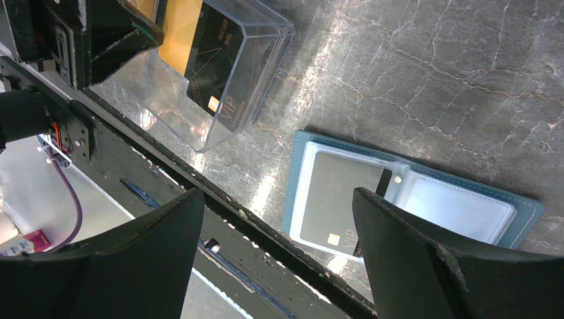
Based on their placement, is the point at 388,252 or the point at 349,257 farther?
the point at 349,257

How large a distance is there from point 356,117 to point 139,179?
292 millimetres

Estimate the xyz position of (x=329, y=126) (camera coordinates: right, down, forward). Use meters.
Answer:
(0.036, -0.025, 0.213)

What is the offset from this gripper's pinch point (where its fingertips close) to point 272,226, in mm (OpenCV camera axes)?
(-7, 48, 135)

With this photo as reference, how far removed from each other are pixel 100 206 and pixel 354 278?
404mm

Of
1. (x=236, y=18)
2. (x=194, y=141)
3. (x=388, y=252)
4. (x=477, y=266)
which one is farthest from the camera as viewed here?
(x=194, y=141)

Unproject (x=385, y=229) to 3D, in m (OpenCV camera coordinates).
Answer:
(0.038, 0.025, 0.104)

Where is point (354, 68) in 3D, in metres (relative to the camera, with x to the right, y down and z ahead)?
(0.048, -0.061, 0.188)

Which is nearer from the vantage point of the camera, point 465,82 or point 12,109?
point 465,82

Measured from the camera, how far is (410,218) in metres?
0.100

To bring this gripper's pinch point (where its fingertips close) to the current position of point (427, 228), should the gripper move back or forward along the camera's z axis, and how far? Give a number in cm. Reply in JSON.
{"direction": "back", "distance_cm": 5.9}

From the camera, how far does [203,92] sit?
0.228m

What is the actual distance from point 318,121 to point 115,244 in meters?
0.165

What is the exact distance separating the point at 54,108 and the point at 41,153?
160 mm

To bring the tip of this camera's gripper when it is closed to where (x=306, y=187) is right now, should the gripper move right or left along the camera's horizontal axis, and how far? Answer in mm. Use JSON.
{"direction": "right", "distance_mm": 21}

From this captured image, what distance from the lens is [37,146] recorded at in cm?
48.5

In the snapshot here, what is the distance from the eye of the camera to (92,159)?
401 millimetres

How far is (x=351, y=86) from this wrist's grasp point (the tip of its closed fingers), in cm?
9.5

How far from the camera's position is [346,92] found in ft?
0.648

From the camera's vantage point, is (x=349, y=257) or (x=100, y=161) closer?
(x=349, y=257)

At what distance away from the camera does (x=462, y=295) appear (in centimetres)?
6.1

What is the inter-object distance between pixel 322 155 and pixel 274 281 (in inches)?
7.02

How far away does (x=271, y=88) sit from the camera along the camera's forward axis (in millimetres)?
225

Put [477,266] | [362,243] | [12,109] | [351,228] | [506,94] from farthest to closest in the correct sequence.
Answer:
[12,109] > [351,228] > [506,94] > [362,243] > [477,266]

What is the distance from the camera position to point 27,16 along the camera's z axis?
0.151 metres

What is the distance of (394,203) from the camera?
200 millimetres

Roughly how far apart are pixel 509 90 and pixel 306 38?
4.84 inches
